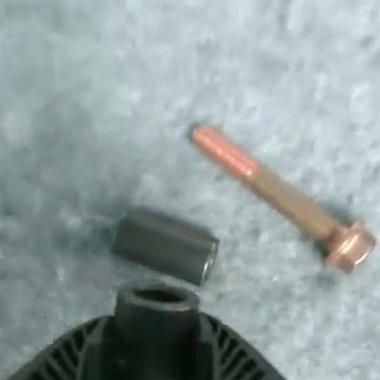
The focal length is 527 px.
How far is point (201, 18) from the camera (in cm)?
20.6
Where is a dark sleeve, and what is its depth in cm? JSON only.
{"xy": [150, 359], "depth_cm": 11.3}
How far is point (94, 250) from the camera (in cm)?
19.2
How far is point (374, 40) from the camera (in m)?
0.197
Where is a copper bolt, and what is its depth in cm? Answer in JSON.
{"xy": [276, 196], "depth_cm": 18.2}
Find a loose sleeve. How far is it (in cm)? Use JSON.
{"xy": [166, 246], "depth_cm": 17.5}
